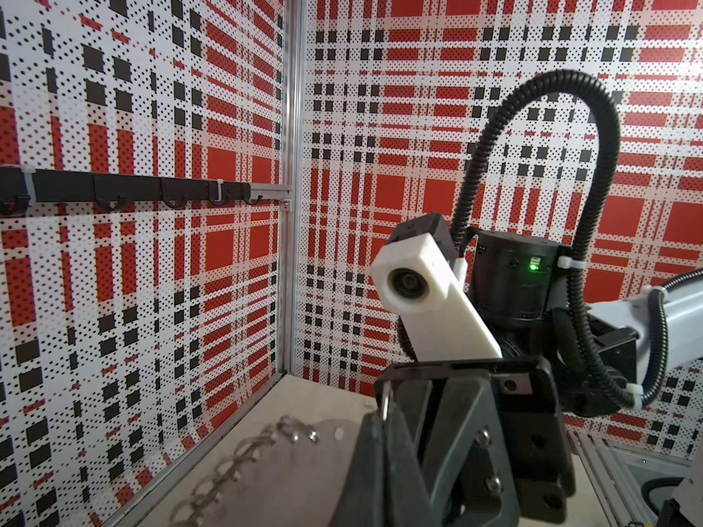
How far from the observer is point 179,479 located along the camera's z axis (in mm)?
537

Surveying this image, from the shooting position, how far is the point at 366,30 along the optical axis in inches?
25.26

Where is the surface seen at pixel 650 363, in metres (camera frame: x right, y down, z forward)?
(0.240, 0.075, 0.212)

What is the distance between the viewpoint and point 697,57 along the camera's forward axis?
45.4 cm

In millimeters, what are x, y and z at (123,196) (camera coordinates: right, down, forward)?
(-250, -70, 359)

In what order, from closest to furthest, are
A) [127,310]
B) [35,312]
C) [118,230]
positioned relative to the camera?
[35,312], [118,230], [127,310]

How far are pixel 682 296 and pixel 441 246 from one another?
26.0 cm

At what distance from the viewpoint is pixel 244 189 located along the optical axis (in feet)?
1.920

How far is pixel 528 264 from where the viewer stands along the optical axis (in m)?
0.191

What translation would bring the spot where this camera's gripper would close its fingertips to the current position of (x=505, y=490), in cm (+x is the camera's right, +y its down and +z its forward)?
(6.0, 4.5, 3.3)

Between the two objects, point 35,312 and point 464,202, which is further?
point 35,312

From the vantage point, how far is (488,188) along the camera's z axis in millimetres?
615

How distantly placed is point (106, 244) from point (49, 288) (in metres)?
0.072

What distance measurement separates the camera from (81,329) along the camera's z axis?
1.397 ft

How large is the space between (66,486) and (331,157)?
26.89 inches

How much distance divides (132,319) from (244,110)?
1.301ft

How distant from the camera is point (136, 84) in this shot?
419 millimetres

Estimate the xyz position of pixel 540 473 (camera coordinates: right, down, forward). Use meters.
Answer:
(0.093, 0.097, 0.137)

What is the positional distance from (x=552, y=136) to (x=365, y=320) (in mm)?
572

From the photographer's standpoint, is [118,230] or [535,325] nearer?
[535,325]

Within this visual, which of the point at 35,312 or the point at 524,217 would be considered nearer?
the point at 35,312

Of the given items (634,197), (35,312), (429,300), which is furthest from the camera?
(634,197)

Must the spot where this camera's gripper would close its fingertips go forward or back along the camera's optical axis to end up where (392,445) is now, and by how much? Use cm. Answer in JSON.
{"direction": "back", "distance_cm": 1.8}

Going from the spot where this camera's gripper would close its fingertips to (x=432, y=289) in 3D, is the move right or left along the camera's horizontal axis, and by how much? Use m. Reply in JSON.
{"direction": "right", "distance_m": 0.030}

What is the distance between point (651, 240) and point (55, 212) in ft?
3.084

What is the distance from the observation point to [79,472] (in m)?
0.463

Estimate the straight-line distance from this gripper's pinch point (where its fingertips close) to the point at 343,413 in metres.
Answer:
0.650
